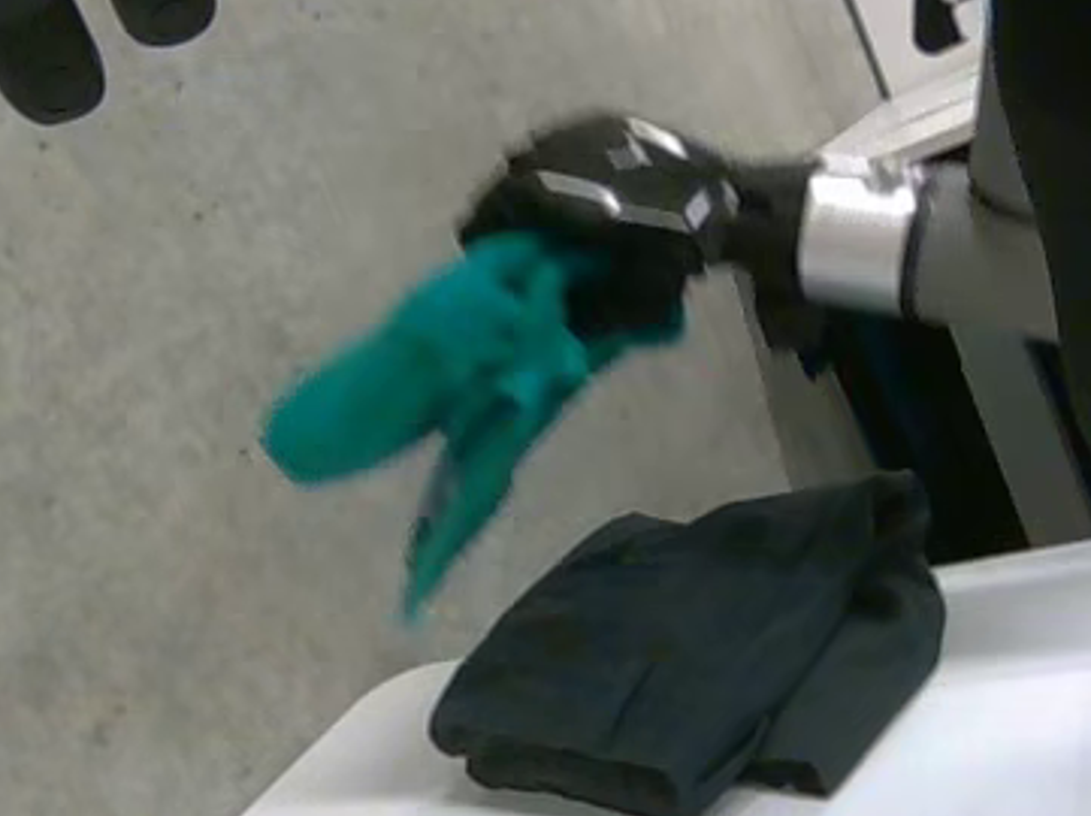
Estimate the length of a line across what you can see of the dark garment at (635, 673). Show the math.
True span ≈ 26.5 cm
Opposite edges: (440, 705), (941, 624)
Apparent span = √((941 - 440)² + (705 - 624)²) = 508 px
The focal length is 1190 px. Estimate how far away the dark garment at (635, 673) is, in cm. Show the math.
Depth = focal length × true span / apparent span = 1190 × 26.5 / 508 = 62.1 cm
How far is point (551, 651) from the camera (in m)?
0.624
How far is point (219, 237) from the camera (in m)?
0.926
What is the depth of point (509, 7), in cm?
138.8
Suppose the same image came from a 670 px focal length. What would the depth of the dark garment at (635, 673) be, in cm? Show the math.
Depth = focal length × true span / apparent span = 670 × 26.5 / 508 = 35.0 cm
